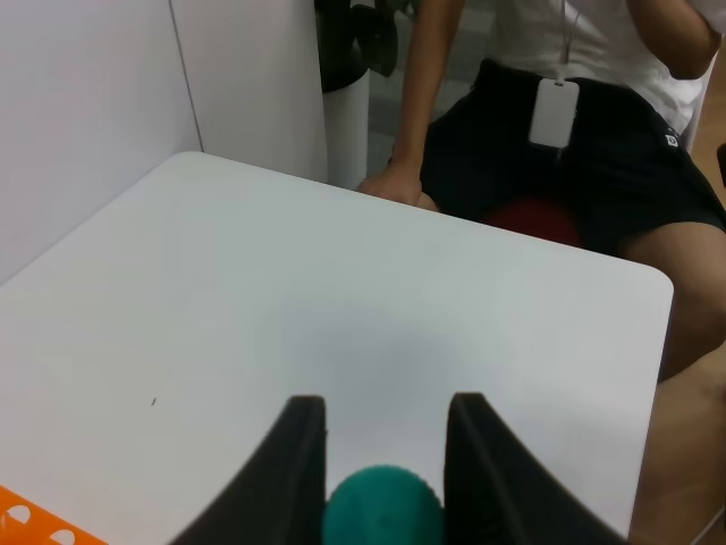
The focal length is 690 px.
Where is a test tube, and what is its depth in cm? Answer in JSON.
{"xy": [382, 510], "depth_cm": 11.4}
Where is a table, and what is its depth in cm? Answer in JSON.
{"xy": [342, 308], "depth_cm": 62.3}
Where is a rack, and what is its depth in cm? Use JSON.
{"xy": [34, 526], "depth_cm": 40.5}
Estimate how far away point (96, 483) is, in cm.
48.3
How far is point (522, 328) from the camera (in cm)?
60.3
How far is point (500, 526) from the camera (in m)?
0.083
